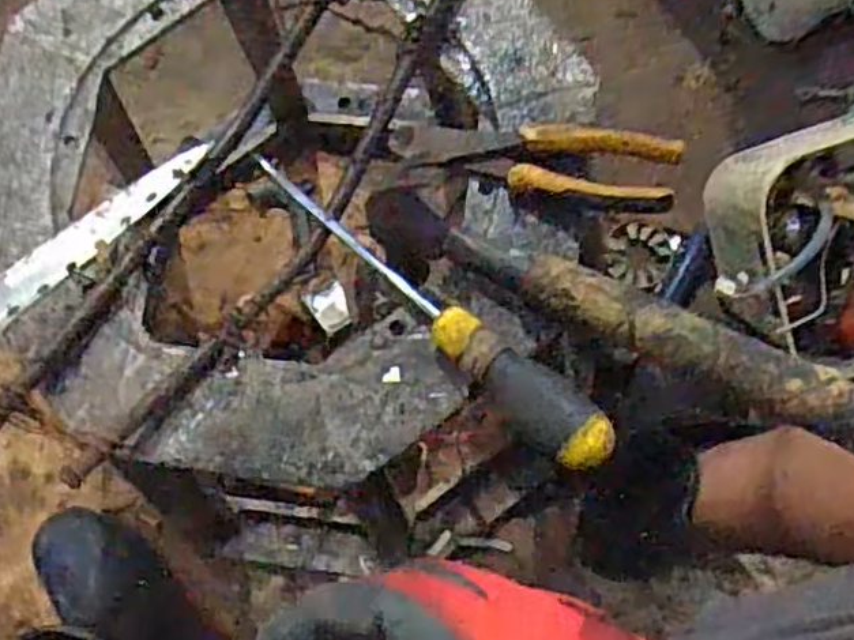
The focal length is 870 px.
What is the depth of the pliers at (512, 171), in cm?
51.9
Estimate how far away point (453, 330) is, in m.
0.499
